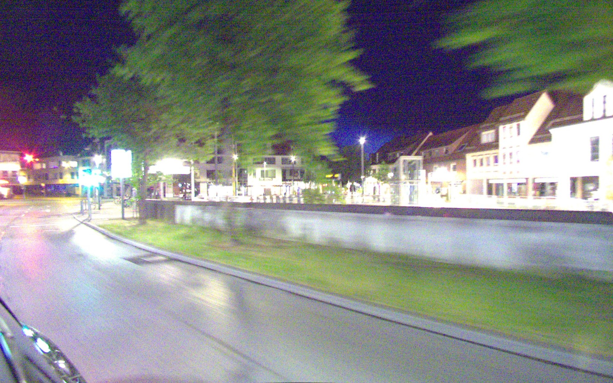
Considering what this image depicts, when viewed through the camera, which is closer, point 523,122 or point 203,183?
point 523,122

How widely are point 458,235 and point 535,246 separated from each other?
117cm

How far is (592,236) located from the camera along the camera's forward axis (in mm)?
4792

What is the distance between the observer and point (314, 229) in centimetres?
830

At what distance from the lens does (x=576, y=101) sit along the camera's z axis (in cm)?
2873

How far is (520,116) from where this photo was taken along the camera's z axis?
32.8 meters

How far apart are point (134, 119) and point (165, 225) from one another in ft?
17.5

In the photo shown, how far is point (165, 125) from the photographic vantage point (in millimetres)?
11803

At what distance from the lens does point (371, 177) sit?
235 feet

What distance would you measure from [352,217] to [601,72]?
189 inches

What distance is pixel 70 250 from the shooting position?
774 centimetres

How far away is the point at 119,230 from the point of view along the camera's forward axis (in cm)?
1120

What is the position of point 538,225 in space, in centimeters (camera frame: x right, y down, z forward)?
(388, 55, 521)

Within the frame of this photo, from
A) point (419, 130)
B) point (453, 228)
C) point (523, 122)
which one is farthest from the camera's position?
point (419, 130)

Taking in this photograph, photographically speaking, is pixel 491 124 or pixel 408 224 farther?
pixel 491 124

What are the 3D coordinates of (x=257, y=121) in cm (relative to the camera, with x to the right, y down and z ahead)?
(-97, -149, 706)

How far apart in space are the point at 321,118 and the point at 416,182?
26.1 metres

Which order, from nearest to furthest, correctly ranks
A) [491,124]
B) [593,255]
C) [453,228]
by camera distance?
1. [593,255]
2. [453,228]
3. [491,124]

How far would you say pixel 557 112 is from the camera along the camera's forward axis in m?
31.7

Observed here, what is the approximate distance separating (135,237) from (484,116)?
1678 inches

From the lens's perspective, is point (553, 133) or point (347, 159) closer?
point (553, 133)

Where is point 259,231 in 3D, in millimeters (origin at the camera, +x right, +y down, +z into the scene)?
(-1260, 1189, 9431)

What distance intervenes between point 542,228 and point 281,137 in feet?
16.2
